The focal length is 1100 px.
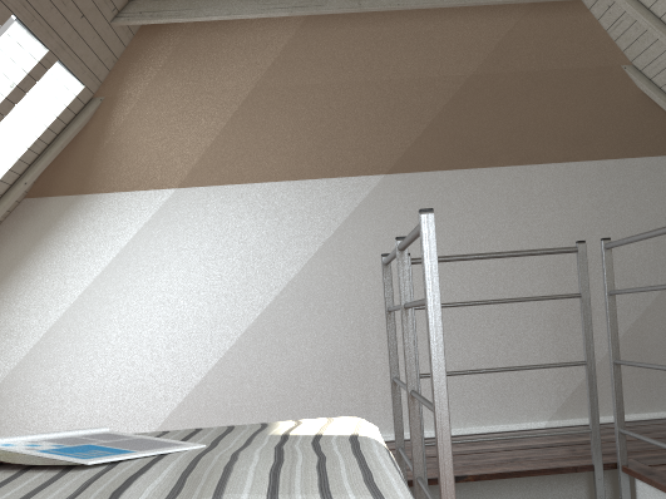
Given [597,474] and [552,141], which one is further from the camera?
[552,141]

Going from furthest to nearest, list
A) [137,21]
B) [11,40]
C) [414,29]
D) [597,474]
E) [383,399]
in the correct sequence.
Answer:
[383,399] → [414,29] → [137,21] → [11,40] → [597,474]

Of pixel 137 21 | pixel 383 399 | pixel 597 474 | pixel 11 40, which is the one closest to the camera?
pixel 597 474

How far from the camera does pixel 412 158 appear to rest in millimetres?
5359

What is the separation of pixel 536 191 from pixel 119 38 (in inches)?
81.9

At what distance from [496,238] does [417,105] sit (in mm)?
760

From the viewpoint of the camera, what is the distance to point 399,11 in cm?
496

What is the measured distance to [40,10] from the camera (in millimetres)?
3962

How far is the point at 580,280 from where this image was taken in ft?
13.1

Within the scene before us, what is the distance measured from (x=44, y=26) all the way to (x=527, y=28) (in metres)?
2.14

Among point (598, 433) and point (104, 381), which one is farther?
point (104, 381)

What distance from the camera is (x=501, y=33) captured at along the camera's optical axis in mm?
5037

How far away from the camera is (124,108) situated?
5148 millimetres

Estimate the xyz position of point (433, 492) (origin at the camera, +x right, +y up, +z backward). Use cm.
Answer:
(40, -96, -429)

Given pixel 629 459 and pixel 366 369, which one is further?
pixel 366 369

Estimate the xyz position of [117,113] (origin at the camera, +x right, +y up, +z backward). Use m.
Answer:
(-0.98, 0.62, -5.16)

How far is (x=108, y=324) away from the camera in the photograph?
5.34 metres

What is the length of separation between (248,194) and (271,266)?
1.19ft

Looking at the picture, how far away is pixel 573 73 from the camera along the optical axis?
203 inches

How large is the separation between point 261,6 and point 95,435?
139 inches

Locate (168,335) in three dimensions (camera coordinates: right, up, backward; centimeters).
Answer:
(-79, -42, -534)

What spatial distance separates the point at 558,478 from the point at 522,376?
1.08 m

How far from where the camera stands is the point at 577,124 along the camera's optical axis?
5.31 meters
